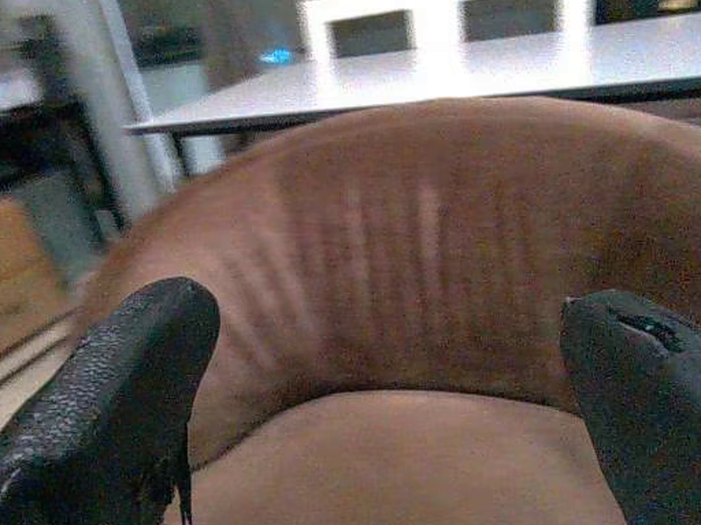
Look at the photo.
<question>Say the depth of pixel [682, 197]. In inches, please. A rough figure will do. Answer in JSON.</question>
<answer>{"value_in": 23}</answer>
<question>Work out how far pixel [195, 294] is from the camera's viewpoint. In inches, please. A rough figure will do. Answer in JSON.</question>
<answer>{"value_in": 4}</answer>
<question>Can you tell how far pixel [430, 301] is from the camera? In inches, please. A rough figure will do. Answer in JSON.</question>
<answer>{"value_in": 29}</answer>
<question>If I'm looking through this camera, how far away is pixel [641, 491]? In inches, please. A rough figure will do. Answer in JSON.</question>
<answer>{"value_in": 3}</answer>
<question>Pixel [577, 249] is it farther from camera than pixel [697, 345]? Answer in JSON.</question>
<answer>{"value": true}</answer>
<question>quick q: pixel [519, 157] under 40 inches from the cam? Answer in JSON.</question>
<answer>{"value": true}</answer>
